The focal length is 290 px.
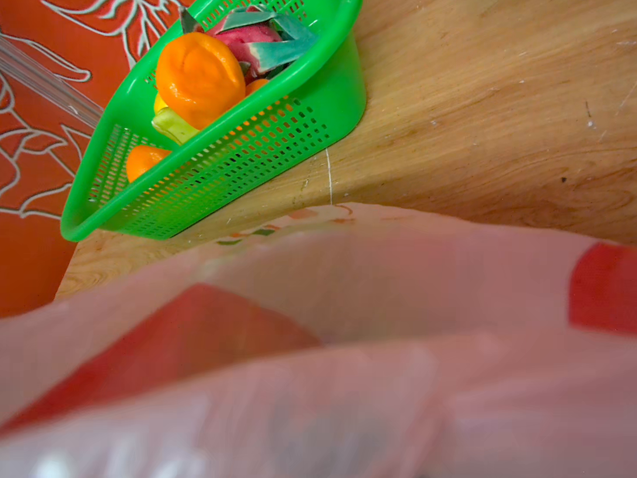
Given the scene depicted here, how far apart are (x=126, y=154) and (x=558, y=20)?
1.568ft

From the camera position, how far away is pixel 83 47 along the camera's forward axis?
19.79 inches

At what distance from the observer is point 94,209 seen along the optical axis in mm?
339

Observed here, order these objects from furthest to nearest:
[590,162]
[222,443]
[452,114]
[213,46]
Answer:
1. [213,46]
2. [452,114]
3. [590,162]
4. [222,443]

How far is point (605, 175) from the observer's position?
15.9 centimetres

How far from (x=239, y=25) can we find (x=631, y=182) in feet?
1.067

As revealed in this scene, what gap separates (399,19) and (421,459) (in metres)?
0.342

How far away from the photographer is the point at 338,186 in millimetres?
254

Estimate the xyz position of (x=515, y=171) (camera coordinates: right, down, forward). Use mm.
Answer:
(120, -39, 183)

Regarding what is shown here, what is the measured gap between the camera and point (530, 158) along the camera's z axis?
0.181m

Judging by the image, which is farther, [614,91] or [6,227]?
[6,227]

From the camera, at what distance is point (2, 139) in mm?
502

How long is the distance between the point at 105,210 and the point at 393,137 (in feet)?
0.848

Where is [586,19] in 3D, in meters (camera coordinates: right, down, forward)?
(0.174, -0.134, 0.193)

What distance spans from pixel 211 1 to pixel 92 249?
1.358 feet

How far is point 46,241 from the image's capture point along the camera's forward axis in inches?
21.21

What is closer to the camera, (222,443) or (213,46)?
(222,443)

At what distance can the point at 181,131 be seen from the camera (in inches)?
12.11

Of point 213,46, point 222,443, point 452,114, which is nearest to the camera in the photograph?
point 222,443

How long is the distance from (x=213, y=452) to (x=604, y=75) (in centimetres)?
26.2

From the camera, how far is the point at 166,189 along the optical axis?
26.4cm

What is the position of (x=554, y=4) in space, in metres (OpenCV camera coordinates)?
(0.167, -0.156, 0.208)

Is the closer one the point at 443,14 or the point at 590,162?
the point at 590,162
